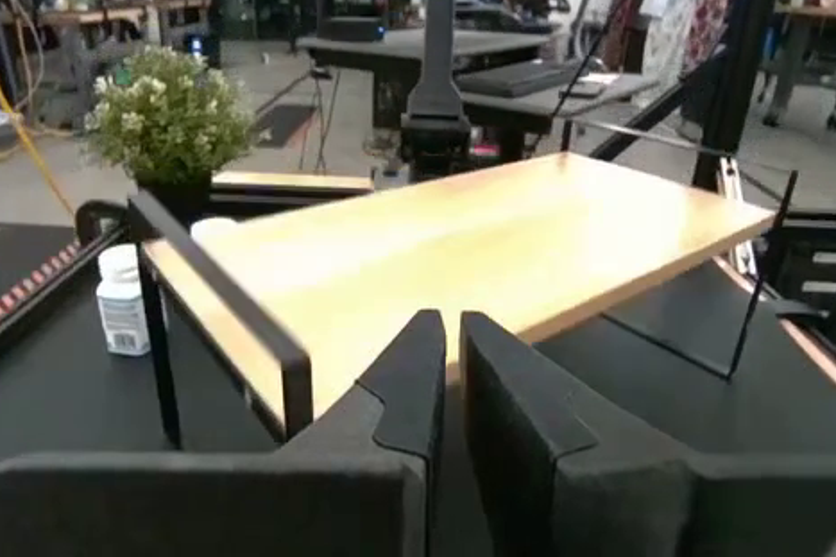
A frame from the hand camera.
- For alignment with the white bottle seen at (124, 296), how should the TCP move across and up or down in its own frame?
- 23.0 cm to the left and 14.8 cm down.
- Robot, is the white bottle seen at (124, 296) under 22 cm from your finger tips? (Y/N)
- N.
